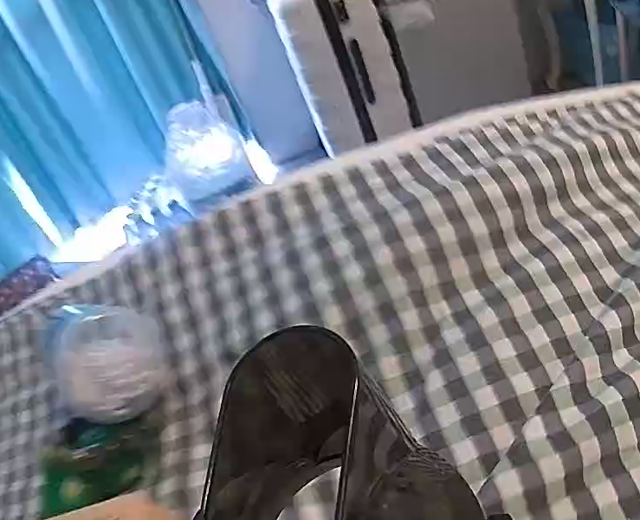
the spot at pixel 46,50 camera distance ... 165.6 cm
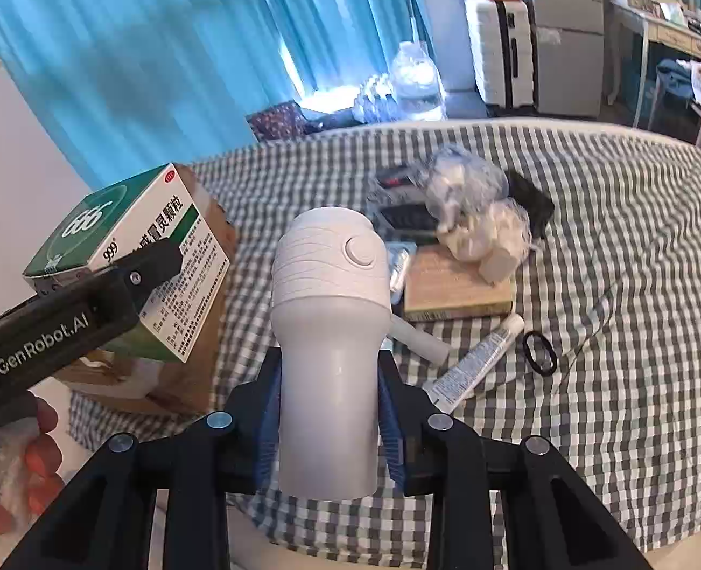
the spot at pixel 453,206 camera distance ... 31.4 cm
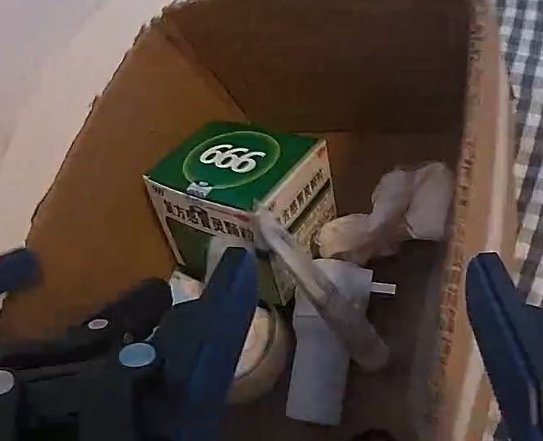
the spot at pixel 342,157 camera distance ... 34.5 cm
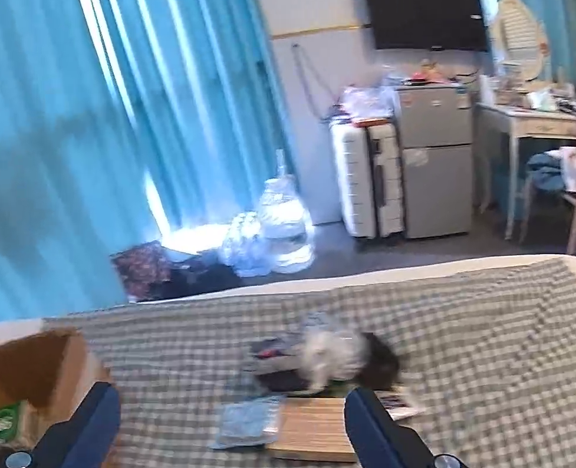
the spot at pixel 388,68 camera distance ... 178.2 cm
